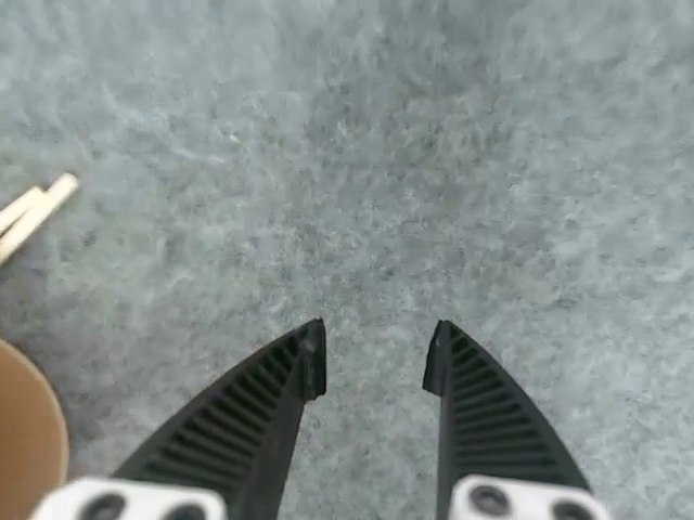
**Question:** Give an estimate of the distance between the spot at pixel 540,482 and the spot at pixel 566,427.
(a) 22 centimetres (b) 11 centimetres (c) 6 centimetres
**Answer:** (b)

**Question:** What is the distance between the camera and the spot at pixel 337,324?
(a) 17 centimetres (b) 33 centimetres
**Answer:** (a)

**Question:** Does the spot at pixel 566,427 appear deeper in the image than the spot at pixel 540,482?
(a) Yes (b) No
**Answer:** (a)

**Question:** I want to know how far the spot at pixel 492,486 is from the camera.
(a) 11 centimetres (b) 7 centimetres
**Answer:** (b)

